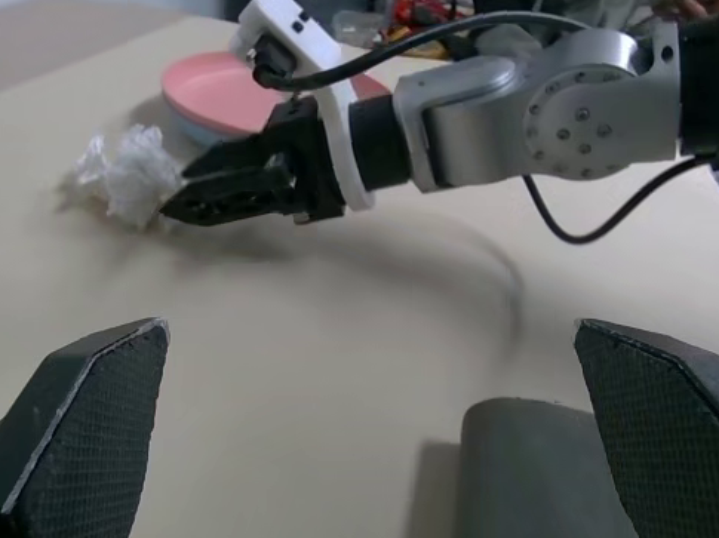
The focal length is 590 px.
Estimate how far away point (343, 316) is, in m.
0.300
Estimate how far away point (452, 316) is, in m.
0.309
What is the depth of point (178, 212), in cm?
33.7
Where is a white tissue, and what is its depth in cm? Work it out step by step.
Position in the image: (134, 181)
Edge pixels: (108, 214), (152, 127)
Apparent size = √((152 - 108)² + (214 - 127)²) = 97 px
Real size ≈ 6.2 cm
Depth = focal length · real size / apparent size = 590 · 6.2 / 97 = 37.7 cm
